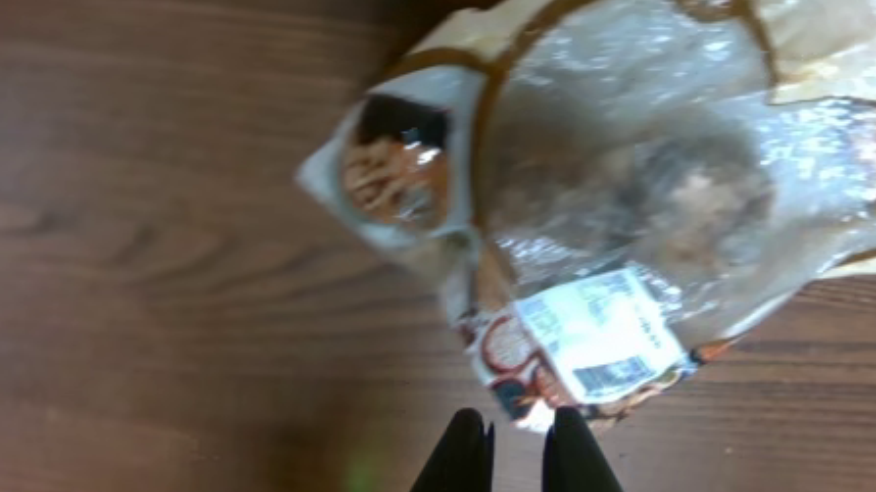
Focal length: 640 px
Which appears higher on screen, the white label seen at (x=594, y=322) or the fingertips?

the white label seen at (x=594, y=322)

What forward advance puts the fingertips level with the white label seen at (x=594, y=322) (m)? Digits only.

0.077

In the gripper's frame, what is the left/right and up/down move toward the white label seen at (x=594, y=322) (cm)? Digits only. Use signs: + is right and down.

2.4, 3.3

